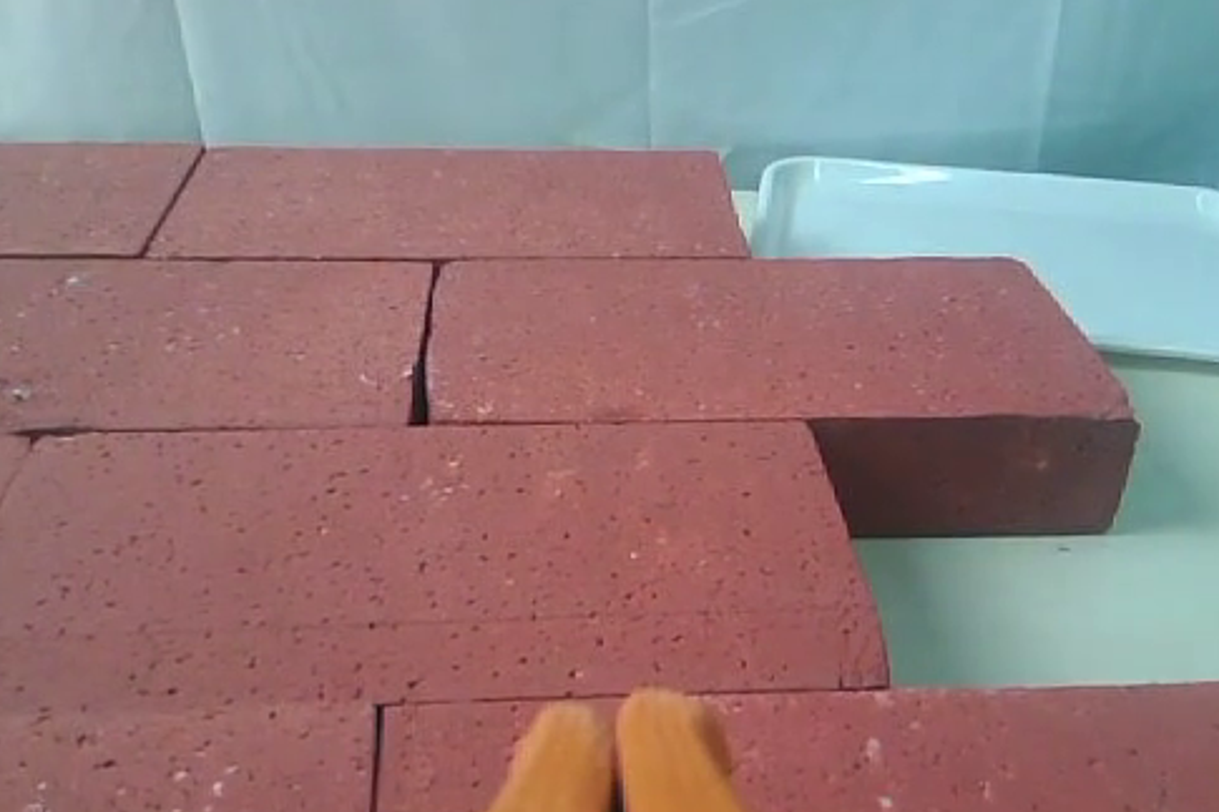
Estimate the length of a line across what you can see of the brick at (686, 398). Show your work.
Physical span ≈ 23.1 cm
Edges: (431, 398), (1127, 398)
Span in the image = 1127 - 431 = 696 px
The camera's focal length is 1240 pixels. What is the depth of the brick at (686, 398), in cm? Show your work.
Distance from the camera = focal length × physical span / span in the image = 1240 × 23.1 / 696 = 41.2 cm
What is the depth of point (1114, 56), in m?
0.675
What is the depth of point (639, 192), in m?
0.549
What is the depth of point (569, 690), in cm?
29.8
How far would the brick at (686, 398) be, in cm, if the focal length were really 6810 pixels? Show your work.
Distance from the camera = focal length × physical span / span in the image = 6810 × 23.1 / 696 = 226.0 cm
